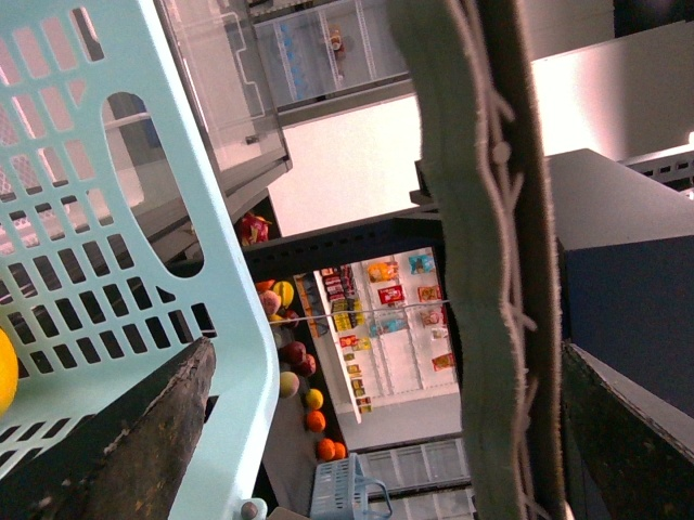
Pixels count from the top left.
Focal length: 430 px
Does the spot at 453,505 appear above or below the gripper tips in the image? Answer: below
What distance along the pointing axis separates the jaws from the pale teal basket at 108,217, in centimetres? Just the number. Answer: 18
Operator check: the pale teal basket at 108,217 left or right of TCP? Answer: left
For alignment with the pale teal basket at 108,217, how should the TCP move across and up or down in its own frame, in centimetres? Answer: 16 to the left and 4 down
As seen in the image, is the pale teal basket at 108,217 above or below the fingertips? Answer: above
